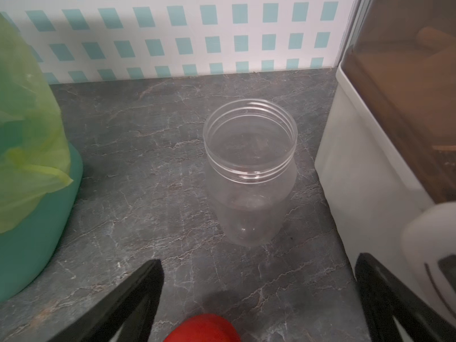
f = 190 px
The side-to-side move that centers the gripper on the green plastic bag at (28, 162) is 19.0 cm to the left.
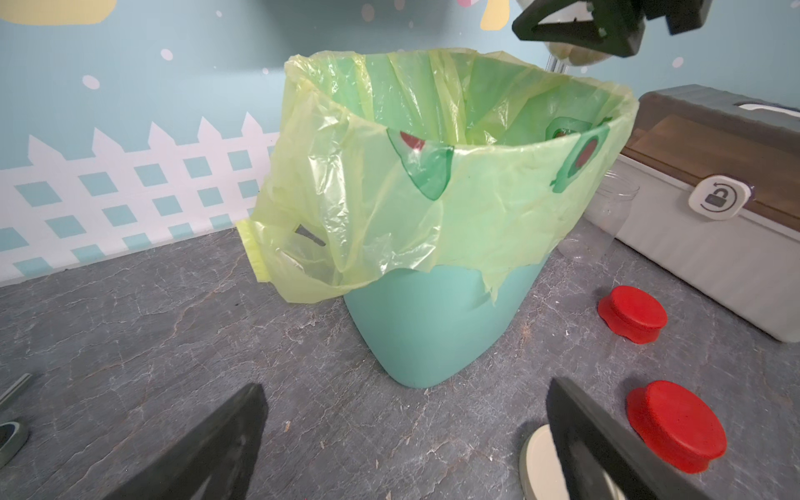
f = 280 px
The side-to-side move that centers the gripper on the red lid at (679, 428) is 25.6 cm to the right.
